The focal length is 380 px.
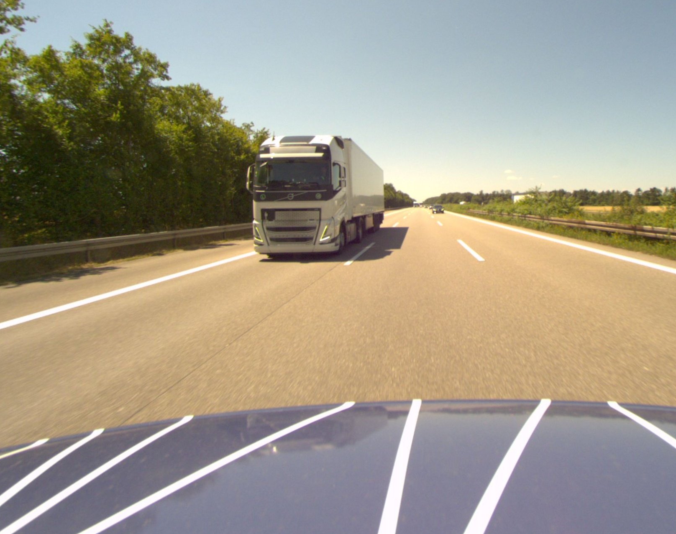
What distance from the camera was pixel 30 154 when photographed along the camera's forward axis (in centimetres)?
1449

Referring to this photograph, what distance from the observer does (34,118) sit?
14692 millimetres

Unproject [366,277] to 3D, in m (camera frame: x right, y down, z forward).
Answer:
(0.74, 0.23, 8.97)

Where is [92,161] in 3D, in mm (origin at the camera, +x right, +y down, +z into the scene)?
(-9127, -4177, 16508)

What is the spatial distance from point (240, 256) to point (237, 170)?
16346 mm

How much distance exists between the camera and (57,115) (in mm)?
15653

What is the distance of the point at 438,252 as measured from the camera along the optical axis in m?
12.4

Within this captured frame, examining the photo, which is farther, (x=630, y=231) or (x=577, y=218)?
(x=577, y=218)

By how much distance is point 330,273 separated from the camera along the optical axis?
981 cm

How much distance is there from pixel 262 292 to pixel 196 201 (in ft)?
54.1

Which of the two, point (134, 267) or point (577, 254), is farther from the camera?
point (134, 267)

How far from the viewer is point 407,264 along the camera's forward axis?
10.5m

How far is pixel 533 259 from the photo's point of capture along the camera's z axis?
994cm

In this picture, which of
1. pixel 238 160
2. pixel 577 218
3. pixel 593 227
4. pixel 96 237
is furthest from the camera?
pixel 238 160

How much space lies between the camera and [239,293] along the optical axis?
830 centimetres

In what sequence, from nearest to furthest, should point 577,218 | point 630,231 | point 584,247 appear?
point 630,231
point 584,247
point 577,218

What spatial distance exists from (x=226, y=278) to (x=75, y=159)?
963cm

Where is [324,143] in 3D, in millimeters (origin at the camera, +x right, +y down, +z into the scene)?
(-348, -3836, 11730)

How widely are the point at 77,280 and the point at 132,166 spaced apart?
8932 millimetres

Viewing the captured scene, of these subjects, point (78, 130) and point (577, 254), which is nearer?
point (577, 254)

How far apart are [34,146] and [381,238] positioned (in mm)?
12853

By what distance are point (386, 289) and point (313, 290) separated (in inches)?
58.2

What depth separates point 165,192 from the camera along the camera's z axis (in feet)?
66.9
